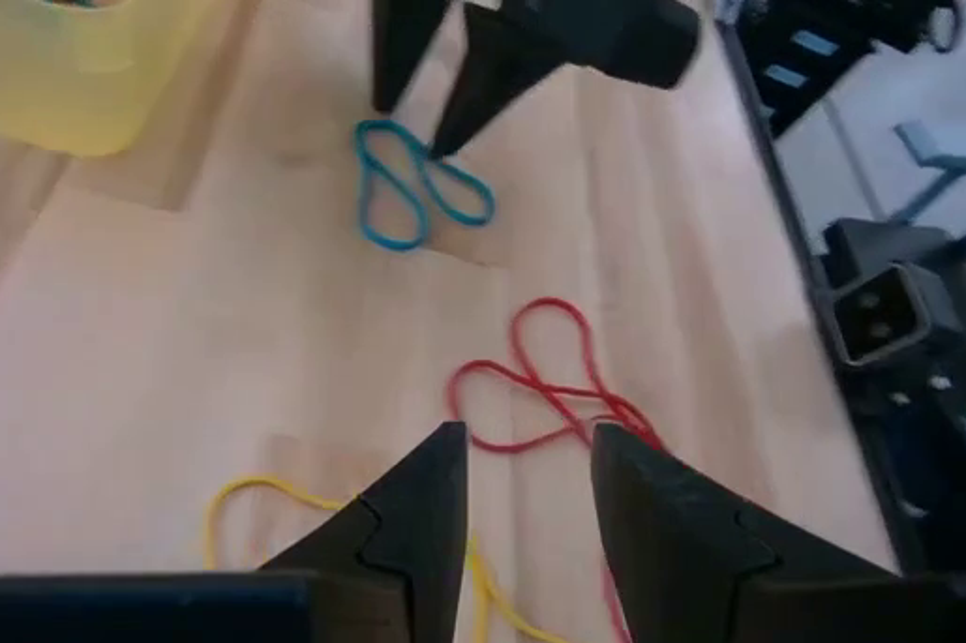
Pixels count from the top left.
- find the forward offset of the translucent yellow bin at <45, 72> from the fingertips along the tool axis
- Roughly 10.4 cm ahead of the tips.
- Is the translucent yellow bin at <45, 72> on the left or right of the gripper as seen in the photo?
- Left, judging by the image.
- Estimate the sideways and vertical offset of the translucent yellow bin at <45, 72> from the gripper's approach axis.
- Shift 14.3 cm to the left and 7.1 cm up.
